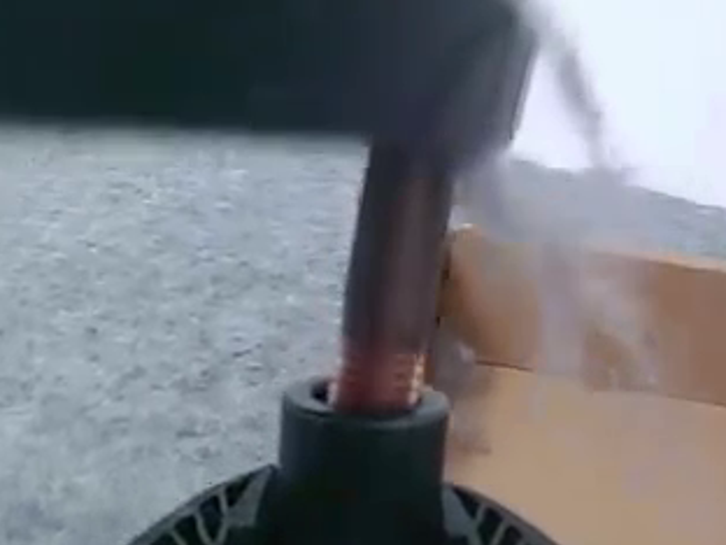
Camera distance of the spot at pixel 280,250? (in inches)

14.5 inches

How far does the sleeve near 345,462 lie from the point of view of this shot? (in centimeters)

10.4 centimeters

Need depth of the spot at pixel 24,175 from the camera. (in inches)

16.5 inches

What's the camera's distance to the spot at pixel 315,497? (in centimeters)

10.6 centimeters

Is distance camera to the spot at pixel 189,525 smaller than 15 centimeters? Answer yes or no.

Yes

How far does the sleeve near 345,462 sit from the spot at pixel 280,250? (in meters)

0.267 meters

